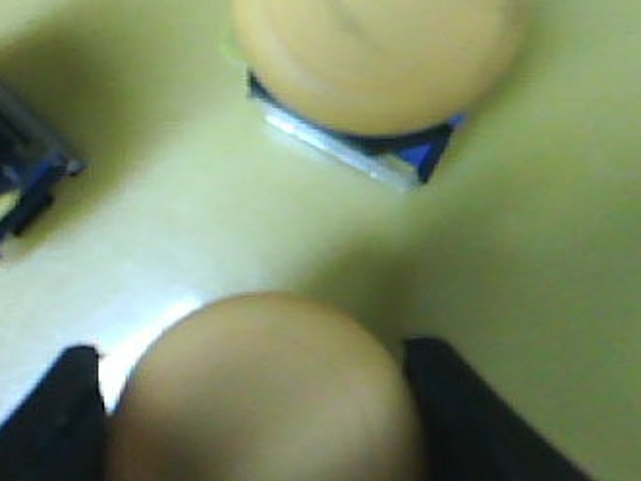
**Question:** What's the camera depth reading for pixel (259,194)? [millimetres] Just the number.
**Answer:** 191

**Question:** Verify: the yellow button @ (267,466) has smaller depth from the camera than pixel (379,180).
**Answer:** yep

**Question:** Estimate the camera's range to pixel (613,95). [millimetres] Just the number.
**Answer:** 191

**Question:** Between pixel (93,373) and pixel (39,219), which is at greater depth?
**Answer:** pixel (39,219)

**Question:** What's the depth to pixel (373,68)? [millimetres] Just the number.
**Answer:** 116

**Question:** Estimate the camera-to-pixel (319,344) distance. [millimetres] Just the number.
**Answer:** 105

